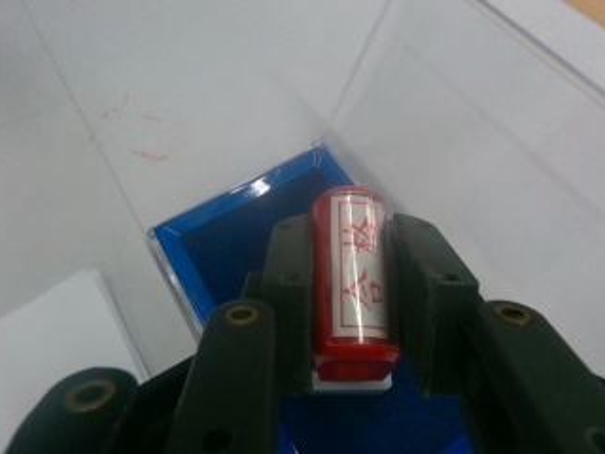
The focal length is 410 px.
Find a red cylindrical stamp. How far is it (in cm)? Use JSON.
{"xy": [356, 349], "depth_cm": 8.3}
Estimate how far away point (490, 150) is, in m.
0.211
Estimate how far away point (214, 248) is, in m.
0.164
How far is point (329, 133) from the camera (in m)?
0.213
